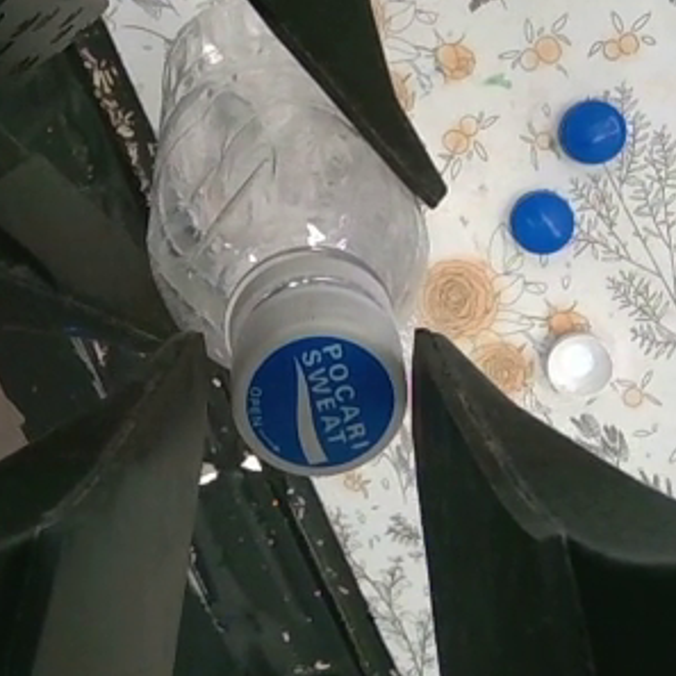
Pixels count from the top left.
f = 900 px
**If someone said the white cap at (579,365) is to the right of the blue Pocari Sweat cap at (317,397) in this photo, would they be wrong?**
No.

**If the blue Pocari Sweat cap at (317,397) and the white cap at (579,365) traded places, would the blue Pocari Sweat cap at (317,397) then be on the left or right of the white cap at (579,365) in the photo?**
Right.

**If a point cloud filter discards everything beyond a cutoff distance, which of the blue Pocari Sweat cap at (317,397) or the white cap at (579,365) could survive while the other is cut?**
The blue Pocari Sweat cap.

